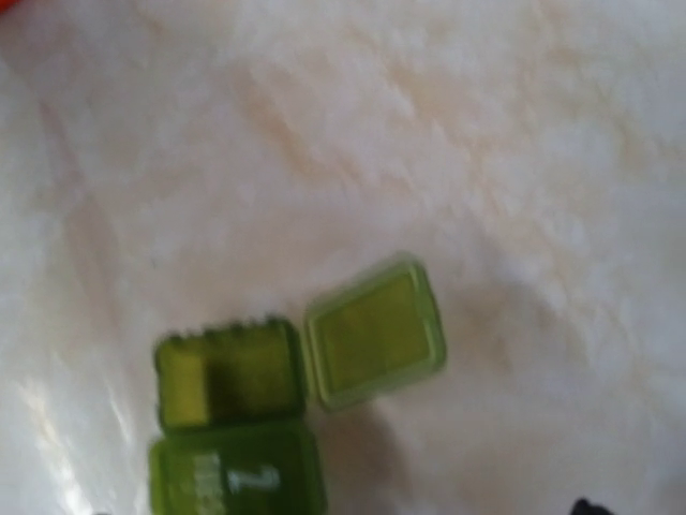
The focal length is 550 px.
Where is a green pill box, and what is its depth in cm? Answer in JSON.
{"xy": [237, 383], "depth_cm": 13.8}
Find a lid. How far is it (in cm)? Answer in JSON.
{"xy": [372, 333], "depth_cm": 13.1}
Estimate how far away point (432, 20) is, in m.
0.213
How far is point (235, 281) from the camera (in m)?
0.177
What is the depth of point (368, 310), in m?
0.133
